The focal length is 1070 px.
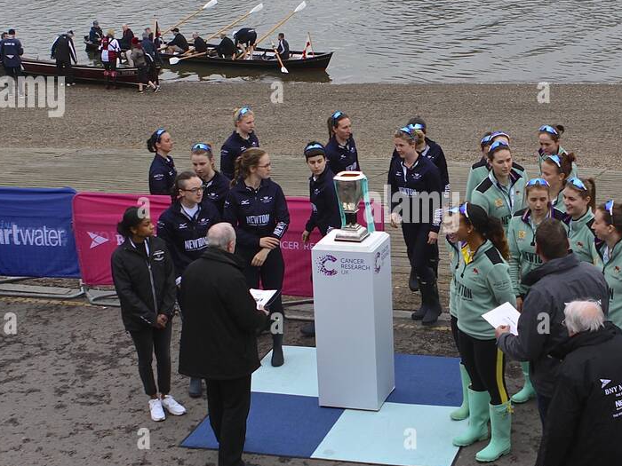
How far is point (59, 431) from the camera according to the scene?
9.04 m

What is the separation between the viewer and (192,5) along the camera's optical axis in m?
46.0

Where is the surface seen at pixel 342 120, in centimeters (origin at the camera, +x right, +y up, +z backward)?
(33, 116, -1104)

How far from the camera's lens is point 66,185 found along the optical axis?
55.0 feet

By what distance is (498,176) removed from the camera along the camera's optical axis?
9.33 m

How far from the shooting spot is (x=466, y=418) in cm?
865

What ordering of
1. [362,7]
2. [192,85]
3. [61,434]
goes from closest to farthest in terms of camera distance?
1. [61,434]
2. [192,85]
3. [362,7]

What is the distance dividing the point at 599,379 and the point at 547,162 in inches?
140

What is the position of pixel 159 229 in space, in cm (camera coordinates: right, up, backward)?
(-134, 3, -973)

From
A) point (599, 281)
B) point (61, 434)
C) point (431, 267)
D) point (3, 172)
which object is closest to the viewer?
point (599, 281)

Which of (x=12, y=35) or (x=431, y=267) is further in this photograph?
(x=12, y=35)

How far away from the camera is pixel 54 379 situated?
33.0 feet

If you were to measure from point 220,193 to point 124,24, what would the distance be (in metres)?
34.8

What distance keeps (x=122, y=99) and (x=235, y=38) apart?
636cm

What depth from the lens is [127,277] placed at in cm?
883

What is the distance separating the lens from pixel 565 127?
22891 millimetres

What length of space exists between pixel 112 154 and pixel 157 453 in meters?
11.1

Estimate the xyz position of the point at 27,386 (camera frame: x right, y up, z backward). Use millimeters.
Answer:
(-2537, -1388, -9939)

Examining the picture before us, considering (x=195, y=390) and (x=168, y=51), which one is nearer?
(x=195, y=390)

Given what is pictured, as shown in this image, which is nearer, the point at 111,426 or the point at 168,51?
the point at 111,426

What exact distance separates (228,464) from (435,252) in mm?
3640

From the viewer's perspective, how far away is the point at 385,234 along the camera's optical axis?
29.6 feet

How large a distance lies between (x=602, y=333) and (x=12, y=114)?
77.9ft
